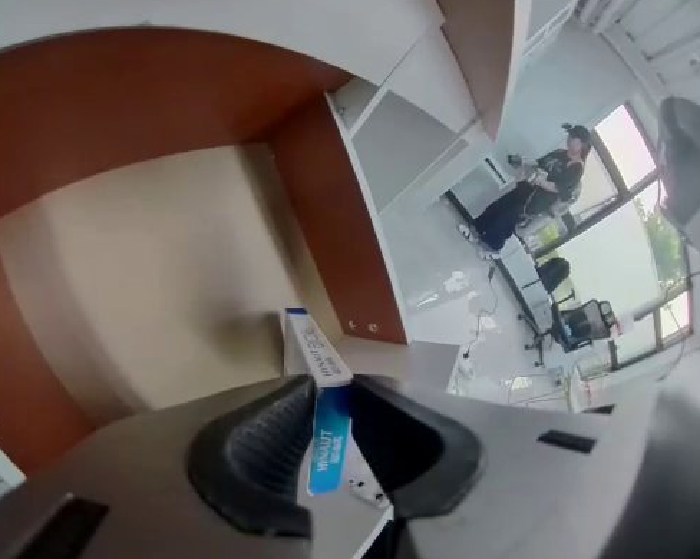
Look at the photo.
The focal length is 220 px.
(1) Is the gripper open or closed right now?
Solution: It is closed around something.
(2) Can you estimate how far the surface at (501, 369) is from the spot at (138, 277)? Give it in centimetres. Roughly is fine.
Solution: 262
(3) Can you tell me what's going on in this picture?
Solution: A black-fingered gripper holds a small blue and white box beside a reddish-brown and beige compartment, while a person in dark clothes sits near the windows in a bright room.
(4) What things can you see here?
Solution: Gripper, small box, wooden compartment, person, office chair, windows.
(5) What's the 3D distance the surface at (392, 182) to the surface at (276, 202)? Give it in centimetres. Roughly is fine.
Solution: 55
